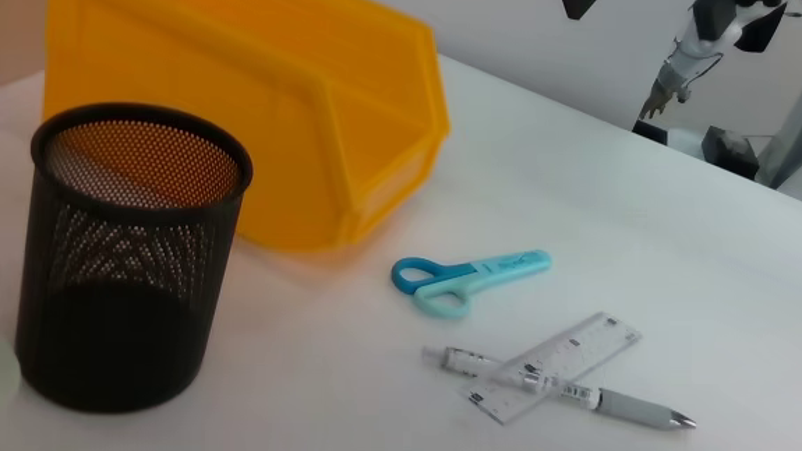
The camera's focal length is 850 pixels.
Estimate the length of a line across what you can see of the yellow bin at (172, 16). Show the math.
True size ~ 24.1 cm
Opposite edges: (49, 5), (430, 172)
Size in the image = sqrt((430 - 49)**2 + (172 - 5)**2) = 416 px
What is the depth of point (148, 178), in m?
0.388
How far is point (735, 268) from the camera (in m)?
0.638
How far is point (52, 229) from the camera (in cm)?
31.8
